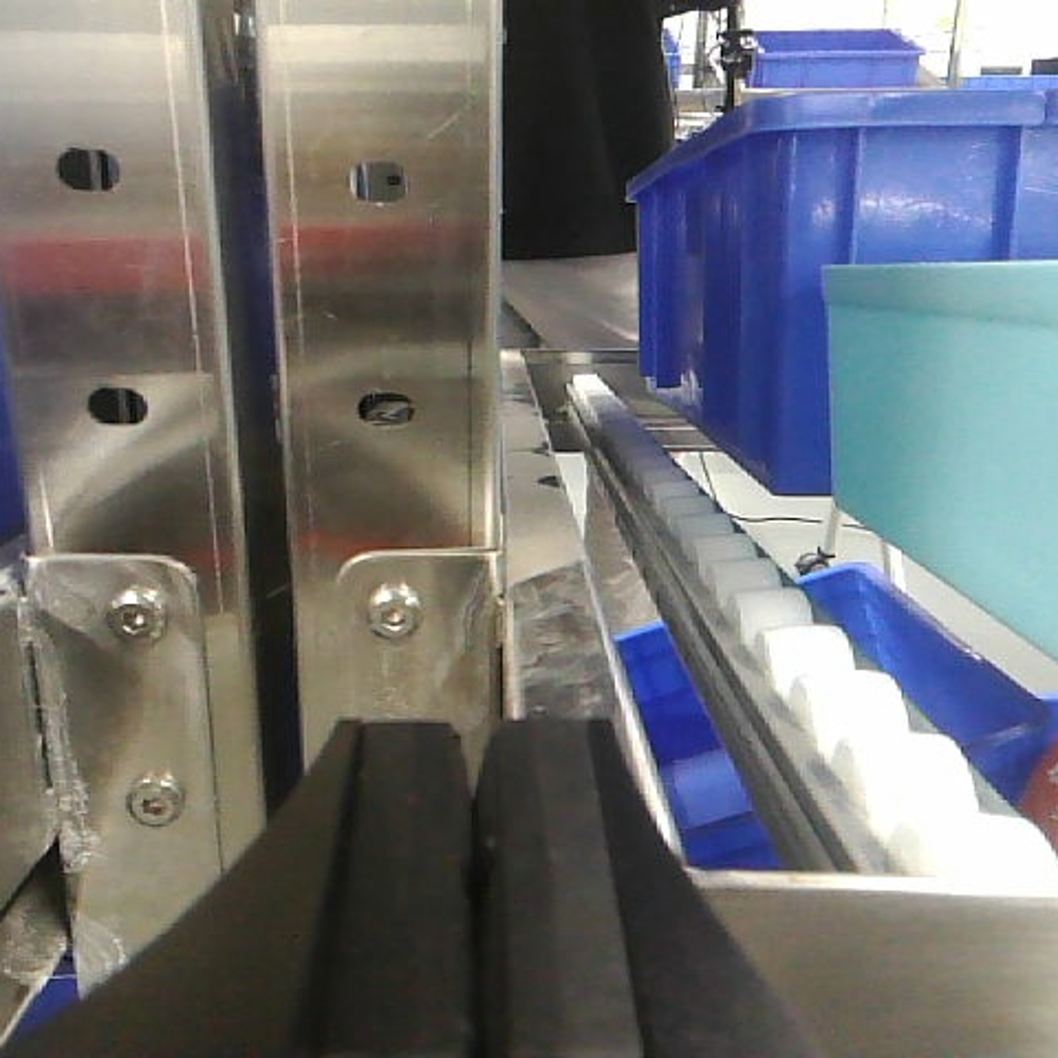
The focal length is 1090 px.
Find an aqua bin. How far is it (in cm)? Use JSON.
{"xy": [1008, 452], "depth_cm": 30.6}
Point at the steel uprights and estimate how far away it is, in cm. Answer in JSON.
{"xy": [380, 329], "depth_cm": 24.0}
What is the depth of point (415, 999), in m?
0.074
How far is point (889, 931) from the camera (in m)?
0.157
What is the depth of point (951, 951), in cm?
15.8
